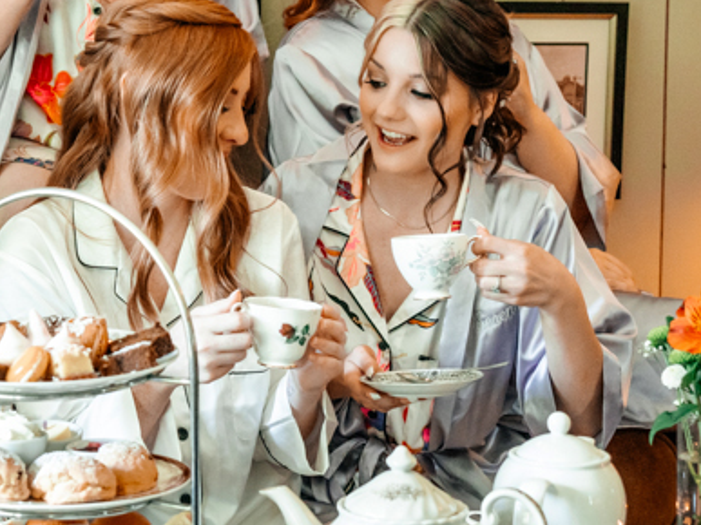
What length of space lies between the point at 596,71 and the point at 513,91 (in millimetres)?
881

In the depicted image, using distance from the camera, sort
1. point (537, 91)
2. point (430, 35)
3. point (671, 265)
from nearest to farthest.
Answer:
point (430, 35) → point (537, 91) → point (671, 265)

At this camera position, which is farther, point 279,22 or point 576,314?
point 279,22

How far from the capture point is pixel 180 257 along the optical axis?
205 centimetres

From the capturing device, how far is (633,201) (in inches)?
142

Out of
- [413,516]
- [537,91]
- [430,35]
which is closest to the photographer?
[413,516]

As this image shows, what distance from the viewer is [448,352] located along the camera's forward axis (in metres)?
2.35

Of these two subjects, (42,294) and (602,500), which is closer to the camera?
(602,500)

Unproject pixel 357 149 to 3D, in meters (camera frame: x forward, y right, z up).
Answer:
(2.42, 0.01, 0.19)

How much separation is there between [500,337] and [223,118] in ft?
2.11

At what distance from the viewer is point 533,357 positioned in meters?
2.33

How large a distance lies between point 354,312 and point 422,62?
41cm

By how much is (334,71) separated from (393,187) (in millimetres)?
476

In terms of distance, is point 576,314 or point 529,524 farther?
point 576,314

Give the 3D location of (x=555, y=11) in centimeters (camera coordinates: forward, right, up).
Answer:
(339, 47, 58)

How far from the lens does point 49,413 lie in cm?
198

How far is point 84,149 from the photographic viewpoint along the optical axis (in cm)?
205

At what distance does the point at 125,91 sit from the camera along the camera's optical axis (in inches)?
78.6

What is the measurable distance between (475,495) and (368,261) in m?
0.40

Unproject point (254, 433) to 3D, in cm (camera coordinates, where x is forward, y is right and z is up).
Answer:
(199, -13, -24)

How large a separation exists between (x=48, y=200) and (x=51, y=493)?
33.8 inches

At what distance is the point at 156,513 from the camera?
71.2 inches

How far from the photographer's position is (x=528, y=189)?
8.03 ft
